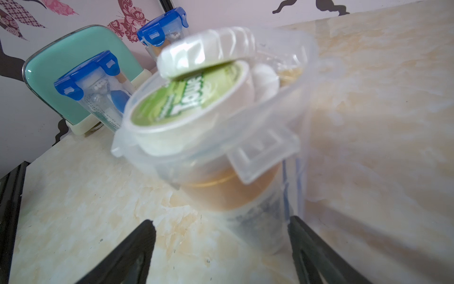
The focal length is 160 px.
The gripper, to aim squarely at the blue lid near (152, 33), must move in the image up.
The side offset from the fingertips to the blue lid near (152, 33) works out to 114 millimeters to the left.
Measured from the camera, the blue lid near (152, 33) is 257 millimeters away.
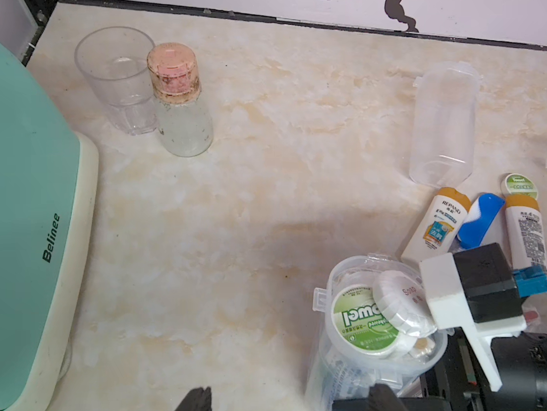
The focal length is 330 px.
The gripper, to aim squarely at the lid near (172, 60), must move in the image up.
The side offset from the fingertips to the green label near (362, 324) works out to 46 millimeters to the right.
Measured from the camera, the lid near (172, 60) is 324 millimeters away.
